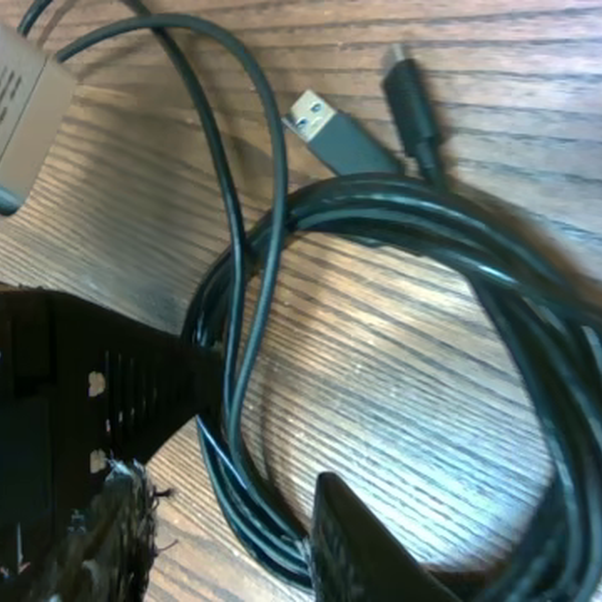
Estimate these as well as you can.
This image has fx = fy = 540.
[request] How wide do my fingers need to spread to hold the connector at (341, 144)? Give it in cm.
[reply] 1.4 centimeters
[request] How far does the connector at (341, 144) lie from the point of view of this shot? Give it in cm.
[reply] 15.6 centimeters
